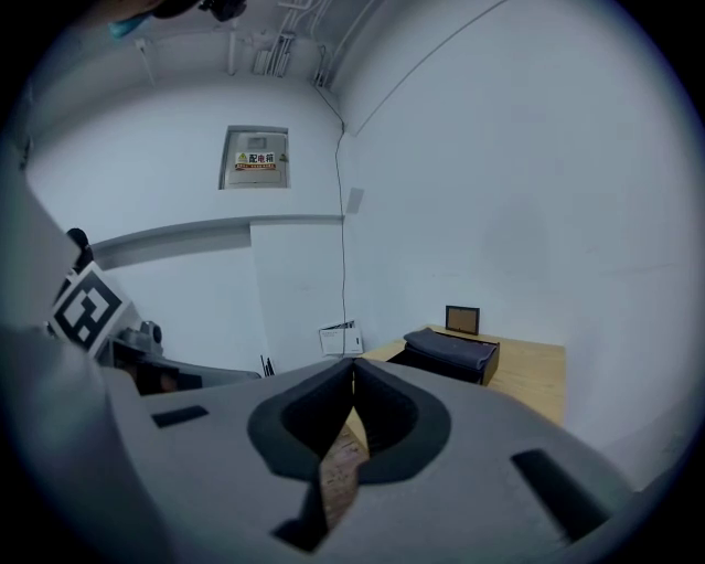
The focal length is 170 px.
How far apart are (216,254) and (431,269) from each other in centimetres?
126.8

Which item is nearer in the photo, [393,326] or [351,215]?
[393,326]

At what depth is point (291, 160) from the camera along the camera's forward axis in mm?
976

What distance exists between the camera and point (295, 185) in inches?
39.05

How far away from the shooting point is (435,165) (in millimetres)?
609

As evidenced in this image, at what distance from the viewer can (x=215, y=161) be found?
74.4cm

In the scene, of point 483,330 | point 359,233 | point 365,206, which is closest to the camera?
point 483,330

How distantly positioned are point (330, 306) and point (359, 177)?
0.966 metres

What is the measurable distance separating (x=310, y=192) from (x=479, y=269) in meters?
1.081

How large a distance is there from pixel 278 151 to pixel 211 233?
0.747m

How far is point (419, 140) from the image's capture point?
2.085ft

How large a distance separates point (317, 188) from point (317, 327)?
0.975m

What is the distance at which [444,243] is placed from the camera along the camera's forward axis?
2.183ft

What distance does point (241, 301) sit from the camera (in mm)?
967

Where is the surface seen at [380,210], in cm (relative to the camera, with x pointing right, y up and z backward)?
(17.3, 45.0, -98.5)

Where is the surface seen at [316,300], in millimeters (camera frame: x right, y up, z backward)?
(-249, -129, -1118)

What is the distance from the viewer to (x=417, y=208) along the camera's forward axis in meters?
0.749

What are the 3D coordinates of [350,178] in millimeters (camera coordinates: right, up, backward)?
(-16, 741, -1070)

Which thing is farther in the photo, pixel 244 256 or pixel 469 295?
pixel 244 256

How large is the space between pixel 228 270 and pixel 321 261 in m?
0.625

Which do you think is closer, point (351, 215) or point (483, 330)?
point (483, 330)

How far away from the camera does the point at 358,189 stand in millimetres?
1067

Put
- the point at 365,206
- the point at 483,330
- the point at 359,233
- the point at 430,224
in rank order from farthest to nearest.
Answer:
1. the point at 359,233
2. the point at 365,206
3. the point at 430,224
4. the point at 483,330
